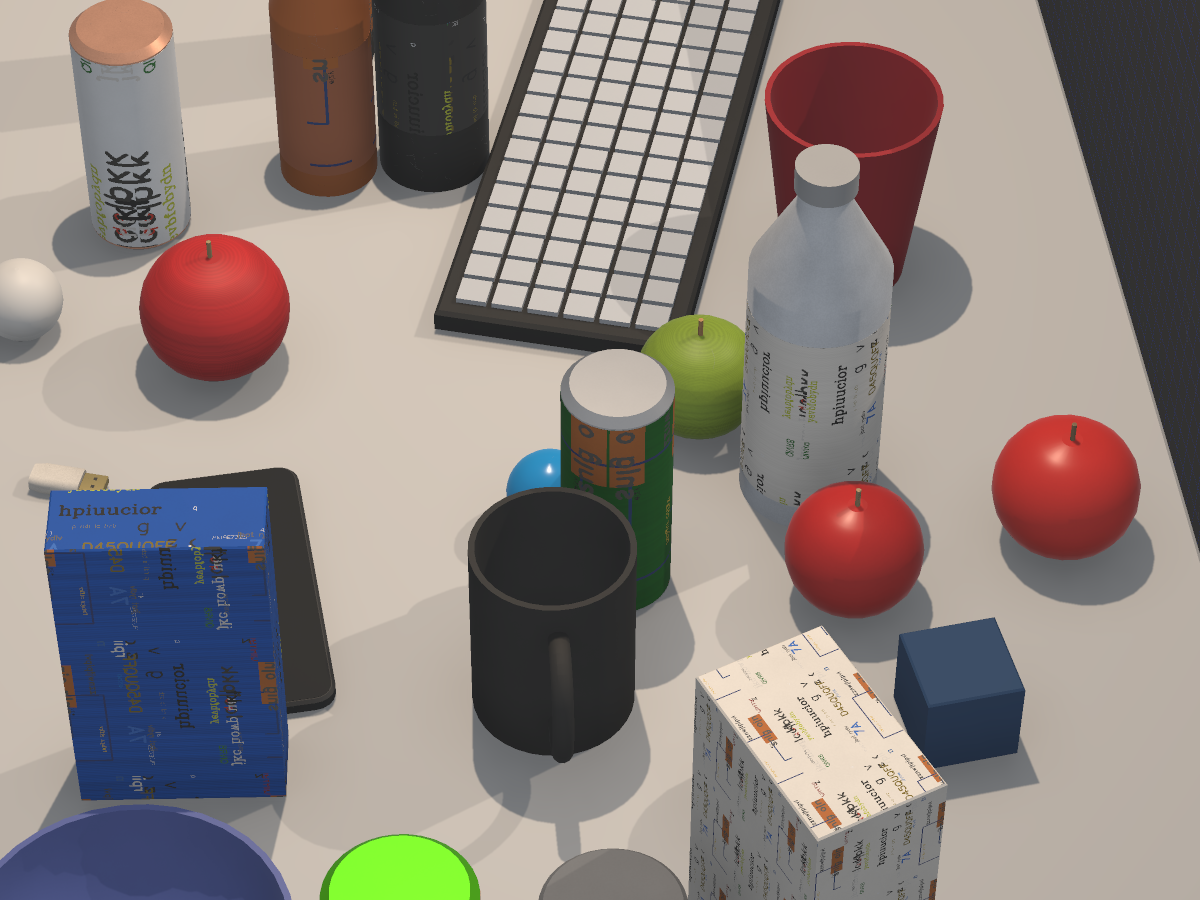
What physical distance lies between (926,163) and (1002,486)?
0.195 m

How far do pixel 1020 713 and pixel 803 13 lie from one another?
55.6cm

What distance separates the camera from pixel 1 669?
175.4 cm

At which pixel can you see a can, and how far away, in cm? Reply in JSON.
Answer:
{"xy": [130, 122], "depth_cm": 189.4}

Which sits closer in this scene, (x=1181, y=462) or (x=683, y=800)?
(x=683, y=800)

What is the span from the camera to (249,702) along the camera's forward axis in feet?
5.416

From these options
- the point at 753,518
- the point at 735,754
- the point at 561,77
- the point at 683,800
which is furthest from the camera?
the point at 561,77

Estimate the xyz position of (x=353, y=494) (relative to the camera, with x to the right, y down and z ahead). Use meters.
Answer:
(-0.123, 0.022, 1.836)

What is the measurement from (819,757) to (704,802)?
3.51 inches

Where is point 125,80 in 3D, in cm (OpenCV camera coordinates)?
(-24.1, -18.8, 187.4)

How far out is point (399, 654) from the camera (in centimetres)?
176.1

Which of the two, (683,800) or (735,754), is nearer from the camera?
(735,754)

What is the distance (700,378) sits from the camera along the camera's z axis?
1822mm

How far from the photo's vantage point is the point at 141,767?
168.1cm

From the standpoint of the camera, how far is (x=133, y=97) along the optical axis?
1.883 m

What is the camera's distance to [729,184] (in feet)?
6.549

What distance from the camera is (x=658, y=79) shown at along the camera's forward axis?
203.6cm

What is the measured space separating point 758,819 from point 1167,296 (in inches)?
29.04
